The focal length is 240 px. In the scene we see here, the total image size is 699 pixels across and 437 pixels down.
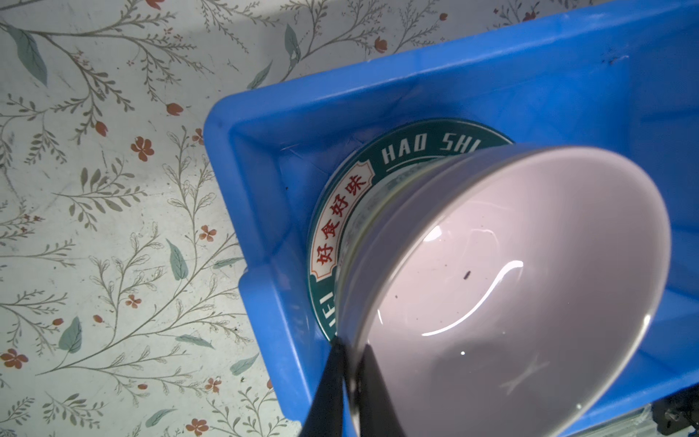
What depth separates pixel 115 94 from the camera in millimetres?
189

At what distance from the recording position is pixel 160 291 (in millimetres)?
218

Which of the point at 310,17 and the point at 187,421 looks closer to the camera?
the point at 310,17

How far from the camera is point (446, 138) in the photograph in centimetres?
17.7

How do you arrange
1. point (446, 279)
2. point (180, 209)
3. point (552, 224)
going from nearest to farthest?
point (552, 224), point (446, 279), point (180, 209)

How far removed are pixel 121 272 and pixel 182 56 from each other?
176 millimetres

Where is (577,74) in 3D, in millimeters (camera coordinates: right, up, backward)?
(206, 123, -222)

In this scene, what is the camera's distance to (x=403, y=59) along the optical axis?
118mm

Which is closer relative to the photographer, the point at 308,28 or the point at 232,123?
the point at 232,123

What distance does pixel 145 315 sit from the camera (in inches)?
8.63

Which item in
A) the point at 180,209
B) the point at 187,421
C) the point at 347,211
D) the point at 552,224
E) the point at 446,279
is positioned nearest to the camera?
the point at 552,224

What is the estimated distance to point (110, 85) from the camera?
0.617ft

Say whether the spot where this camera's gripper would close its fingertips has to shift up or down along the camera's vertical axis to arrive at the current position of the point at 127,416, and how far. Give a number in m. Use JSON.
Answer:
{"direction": "down", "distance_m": 0.125}

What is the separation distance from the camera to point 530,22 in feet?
0.398

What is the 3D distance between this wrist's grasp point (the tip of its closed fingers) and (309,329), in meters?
0.076

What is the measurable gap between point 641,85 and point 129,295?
1.606 feet

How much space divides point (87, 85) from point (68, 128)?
0.035 m

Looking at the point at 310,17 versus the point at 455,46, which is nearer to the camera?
the point at 455,46

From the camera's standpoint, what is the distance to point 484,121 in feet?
0.724

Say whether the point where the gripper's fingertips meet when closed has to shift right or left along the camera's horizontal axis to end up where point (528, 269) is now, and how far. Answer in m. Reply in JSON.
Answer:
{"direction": "right", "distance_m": 0.093}

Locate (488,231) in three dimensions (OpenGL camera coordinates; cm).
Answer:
(7.1, -0.6, -12.5)

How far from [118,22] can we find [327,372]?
0.875 feet

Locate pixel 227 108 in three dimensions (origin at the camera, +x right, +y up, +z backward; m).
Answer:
(-0.056, 0.047, -0.113)

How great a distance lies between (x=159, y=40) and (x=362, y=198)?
0.191m

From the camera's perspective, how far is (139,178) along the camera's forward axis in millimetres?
201

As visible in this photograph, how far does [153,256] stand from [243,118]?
172 mm

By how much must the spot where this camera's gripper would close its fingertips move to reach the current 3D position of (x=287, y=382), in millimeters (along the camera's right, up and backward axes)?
(-34, -36, -44)
